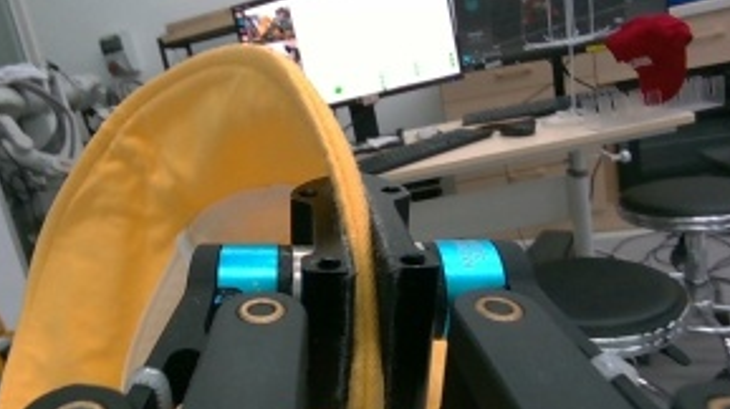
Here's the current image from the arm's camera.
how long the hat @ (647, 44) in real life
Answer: 180 mm
